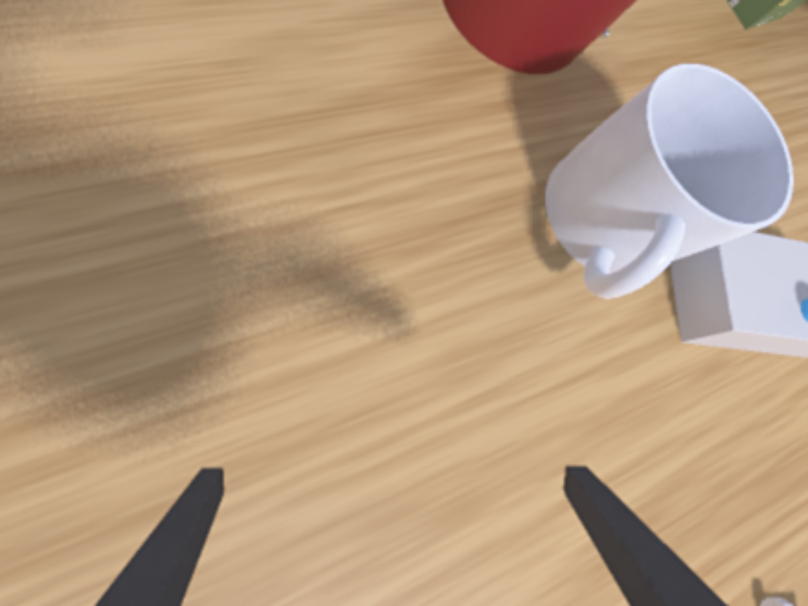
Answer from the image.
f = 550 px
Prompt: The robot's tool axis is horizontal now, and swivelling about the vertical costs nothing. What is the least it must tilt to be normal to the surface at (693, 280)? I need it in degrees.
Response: 0 deg

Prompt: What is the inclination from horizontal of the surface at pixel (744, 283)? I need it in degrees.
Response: 0 deg

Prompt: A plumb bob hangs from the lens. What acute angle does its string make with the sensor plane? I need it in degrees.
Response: 64 deg

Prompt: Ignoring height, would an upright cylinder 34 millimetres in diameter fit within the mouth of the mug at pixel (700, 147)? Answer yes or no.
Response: yes

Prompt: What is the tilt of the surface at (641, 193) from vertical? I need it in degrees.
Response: 1 deg

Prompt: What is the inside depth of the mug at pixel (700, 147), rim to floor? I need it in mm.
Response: 65 millimetres

